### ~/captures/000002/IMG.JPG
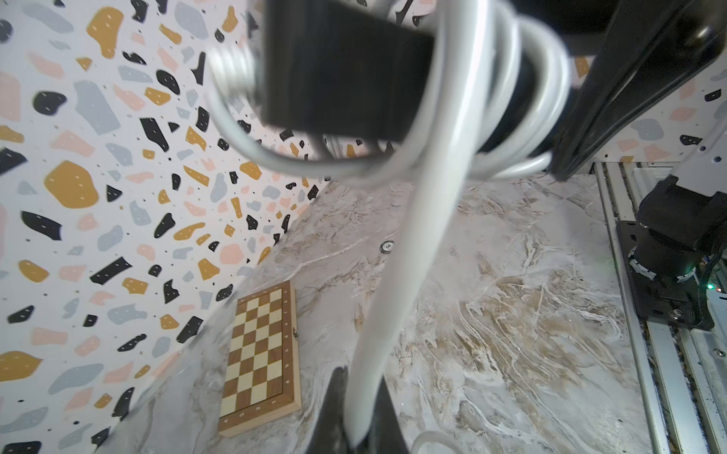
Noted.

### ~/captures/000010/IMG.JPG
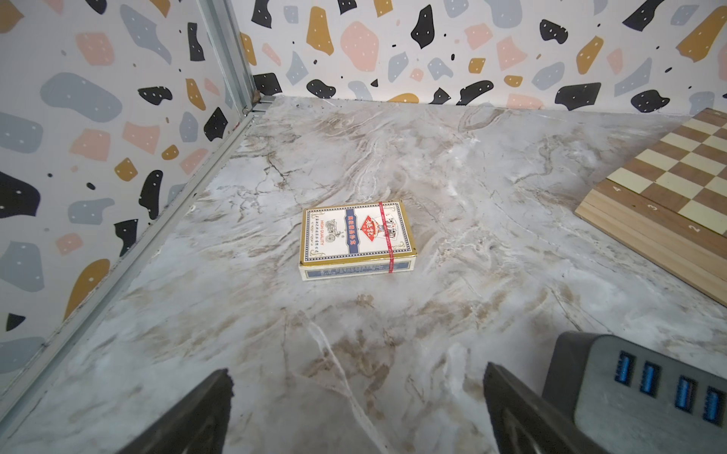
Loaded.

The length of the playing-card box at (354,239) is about 89 millimetres.
